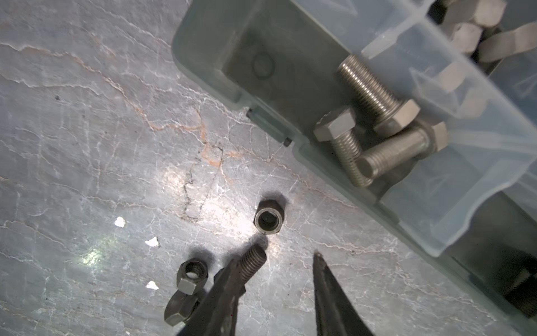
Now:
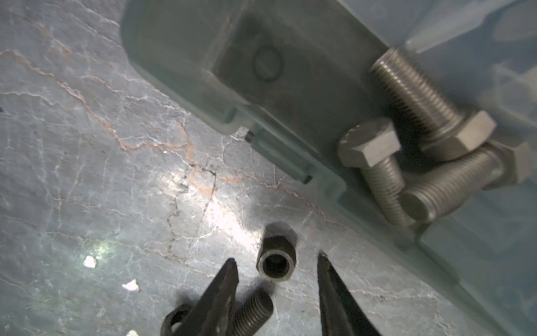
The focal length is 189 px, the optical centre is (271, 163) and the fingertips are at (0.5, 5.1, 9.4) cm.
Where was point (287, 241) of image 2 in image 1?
[278, 204]
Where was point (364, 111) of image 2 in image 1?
[335, 101]
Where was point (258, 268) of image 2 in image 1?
[255, 222]
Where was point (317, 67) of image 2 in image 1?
[299, 68]
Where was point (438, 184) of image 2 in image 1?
[381, 150]
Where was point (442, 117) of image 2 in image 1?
[385, 104]
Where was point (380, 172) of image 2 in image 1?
[343, 144]
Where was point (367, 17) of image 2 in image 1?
[336, 32]
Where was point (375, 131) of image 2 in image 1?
[338, 113]
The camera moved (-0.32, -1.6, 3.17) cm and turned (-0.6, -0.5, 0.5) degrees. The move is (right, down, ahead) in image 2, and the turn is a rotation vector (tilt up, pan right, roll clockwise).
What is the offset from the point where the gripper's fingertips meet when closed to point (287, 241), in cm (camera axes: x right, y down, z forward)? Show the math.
Match in image 1: (278, 204)
Lens distortion: small
Without the rotation = (278, 204) rotated by (0.6, 0.5, -0.5) degrees = (280, 202)
Shift in y = 202 − 241 = -39 px
Pixels from centre = 202 − 163 = 39 px
Depth = (focal length × move down − pixels from centre × move ahead) ÷ shift = (189 × (-1.6) − 39 × 3.17) ÷ (-39) = (-302.4 − 123.63) ÷ (-39) = -426.03 ÷ (-39) = 10.9 cm
Right of the camera ≈ 0.9 cm
Down from the camera ≈ 4.2 cm
Offset = (right, down, depth) − fingertips = (0.9, 4.2, 10.9) − (0.5, 5.1, 9.4) = (0.4, -0.9, 1.5) cm
Between the fingers? no
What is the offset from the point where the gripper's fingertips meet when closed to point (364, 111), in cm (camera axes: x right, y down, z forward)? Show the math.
Match in image 1: (335, 101)
Lens distortion: small
Without the rotation = (335, 101) rotated by (0.6, 0.5, -0.5) degrees = (337, 98)
Shift in x = 337 − 364 = -27 px
Pixels from centre = 337 − 271 = 66 px
Depth = (focal length × move right − pixels from centre × move ahead) ÷ shift = (189 × (-0.32) − 66 × 3.17) ÷ (-27) = (-60.48 − 209.22) ÷ (-27) = -269.7 ÷ (-27) = 10.0 cm
Right of the camera ≈ 4.9 cm
Down from the camera ≈ -2.6 cm
Offset = (right, down, depth) − fingertips = (4.9, -2.6, 10.0) − (0.5, 5.1, 9.4) = (4.4, -7.7, 0.6) cm
Between the fingers? no
